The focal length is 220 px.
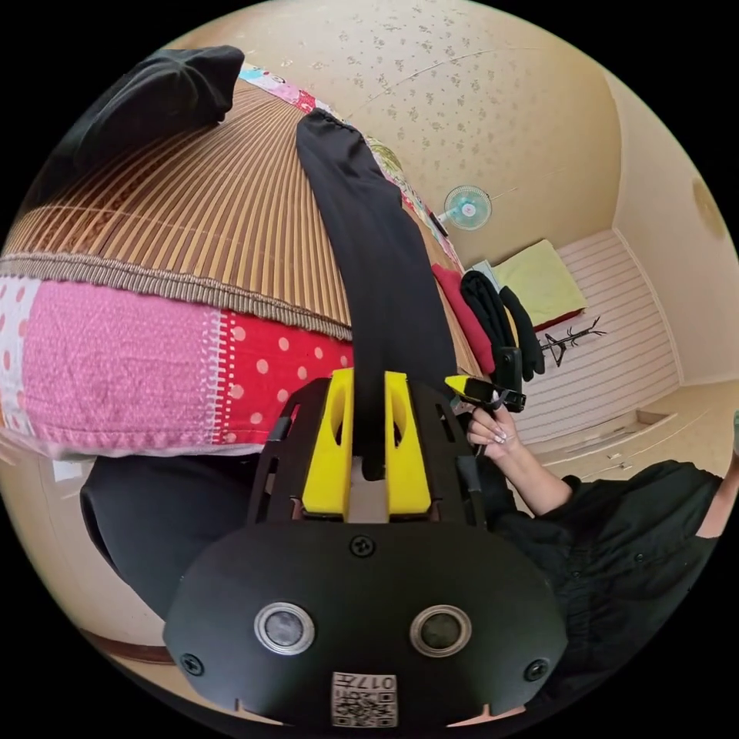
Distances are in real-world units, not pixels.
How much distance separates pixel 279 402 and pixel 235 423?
0.035m

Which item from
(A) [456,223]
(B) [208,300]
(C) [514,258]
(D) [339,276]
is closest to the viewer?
(B) [208,300]

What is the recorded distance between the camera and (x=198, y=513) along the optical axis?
0.101 meters

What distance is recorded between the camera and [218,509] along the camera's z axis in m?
0.115

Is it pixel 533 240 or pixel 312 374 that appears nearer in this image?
pixel 312 374

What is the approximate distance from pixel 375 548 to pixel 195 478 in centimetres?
15.1

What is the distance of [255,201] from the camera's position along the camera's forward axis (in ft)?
0.490

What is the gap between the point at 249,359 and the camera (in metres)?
0.125

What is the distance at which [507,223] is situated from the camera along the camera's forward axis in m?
1.786

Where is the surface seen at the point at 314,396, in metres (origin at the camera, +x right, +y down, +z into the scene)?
(-0.028, 0.009, 0.101)

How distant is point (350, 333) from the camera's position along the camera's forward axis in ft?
0.635

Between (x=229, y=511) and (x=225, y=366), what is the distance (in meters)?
0.106

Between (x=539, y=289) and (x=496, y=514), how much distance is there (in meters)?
2.698

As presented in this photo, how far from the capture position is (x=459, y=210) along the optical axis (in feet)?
4.650

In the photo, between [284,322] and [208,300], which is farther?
[284,322]

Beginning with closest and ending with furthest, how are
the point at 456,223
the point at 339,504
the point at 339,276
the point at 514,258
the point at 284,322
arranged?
1. the point at 339,504
2. the point at 284,322
3. the point at 339,276
4. the point at 456,223
5. the point at 514,258

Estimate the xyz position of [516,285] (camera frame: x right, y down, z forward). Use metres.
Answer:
(1.778, -1.143, 2.183)

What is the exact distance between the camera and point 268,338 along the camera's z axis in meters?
0.135

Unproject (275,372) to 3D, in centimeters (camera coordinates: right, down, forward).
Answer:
(-6.6, -0.4, 14.1)

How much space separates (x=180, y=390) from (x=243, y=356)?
4.5cm

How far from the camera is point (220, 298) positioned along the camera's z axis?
10.8cm

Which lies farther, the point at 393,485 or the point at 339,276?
the point at 339,276

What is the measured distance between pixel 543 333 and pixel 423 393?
3011 millimetres
